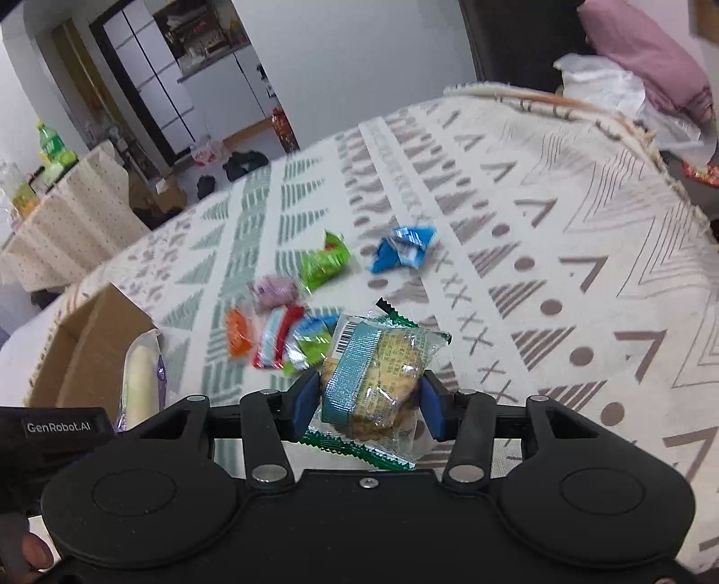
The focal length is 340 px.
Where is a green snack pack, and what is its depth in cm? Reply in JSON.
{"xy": [320, 266], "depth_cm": 30.5}
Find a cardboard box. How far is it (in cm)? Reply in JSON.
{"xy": [170, 195], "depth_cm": 176.5}
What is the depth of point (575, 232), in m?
0.25
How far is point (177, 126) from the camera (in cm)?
255.9
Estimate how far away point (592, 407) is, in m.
0.16
